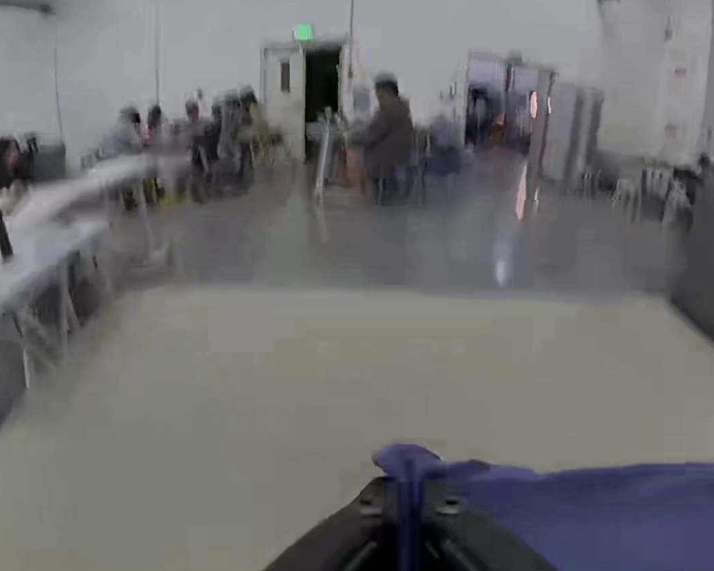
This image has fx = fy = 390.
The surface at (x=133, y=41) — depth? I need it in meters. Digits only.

5.55

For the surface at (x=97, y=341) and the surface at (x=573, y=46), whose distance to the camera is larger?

surface at (x=573, y=46)

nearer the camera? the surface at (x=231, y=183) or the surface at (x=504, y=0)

surface at (x=231, y=183)

